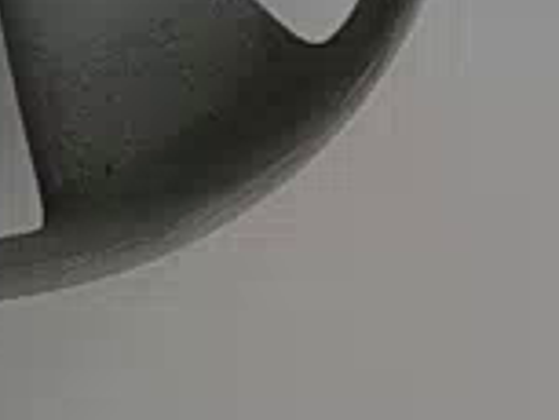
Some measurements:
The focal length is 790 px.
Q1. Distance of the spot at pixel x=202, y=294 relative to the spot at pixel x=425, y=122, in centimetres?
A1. 11.3 centimetres

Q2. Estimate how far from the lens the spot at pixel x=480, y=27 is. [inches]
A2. 13.0 inches

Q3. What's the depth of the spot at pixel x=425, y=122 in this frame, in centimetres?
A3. 32.3 centimetres

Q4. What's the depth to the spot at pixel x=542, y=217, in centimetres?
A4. 33.5 centimetres

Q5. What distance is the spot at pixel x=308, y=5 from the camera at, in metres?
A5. 0.313 metres

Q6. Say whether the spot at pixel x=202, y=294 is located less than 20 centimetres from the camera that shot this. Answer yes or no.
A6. no

